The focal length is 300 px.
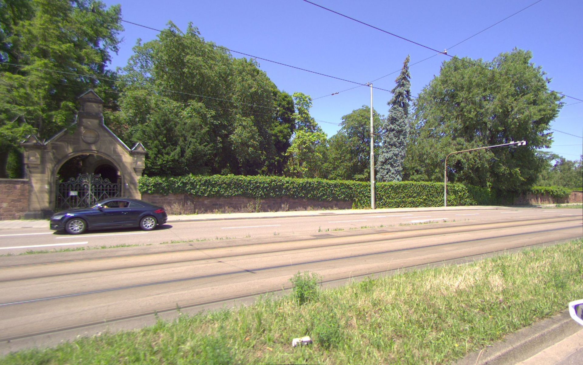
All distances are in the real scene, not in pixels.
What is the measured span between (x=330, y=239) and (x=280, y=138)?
30619 mm

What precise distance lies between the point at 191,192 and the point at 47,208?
7.10 meters

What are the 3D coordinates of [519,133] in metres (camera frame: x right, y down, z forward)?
(23.21, -5.02, 30.80)

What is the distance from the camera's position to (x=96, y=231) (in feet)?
37.0

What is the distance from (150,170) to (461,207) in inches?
1029

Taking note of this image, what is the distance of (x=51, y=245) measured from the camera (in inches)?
345

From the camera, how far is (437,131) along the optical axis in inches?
1398

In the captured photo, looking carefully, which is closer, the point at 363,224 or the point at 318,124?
the point at 363,224

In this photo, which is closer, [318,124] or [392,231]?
[392,231]

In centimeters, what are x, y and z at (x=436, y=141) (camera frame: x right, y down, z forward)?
(1626, -467, 3396)

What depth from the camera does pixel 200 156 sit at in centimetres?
1958

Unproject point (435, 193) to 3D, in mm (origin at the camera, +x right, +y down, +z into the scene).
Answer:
(14854, 913, 31324)

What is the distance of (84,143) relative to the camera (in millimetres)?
16074

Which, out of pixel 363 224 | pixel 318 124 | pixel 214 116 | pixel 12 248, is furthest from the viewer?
pixel 318 124

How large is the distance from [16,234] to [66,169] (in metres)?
25.9

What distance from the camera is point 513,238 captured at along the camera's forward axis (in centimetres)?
1020

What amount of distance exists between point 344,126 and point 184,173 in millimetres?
23226

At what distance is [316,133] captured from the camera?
39735 millimetres

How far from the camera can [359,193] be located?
84.9 ft

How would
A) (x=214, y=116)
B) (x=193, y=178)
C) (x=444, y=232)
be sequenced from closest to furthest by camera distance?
1. (x=444, y=232)
2. (x=193, y=178)
3. (x=214, y=116)

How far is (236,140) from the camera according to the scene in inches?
872

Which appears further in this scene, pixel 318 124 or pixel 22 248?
pixel 318 124

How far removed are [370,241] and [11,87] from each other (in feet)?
60.1
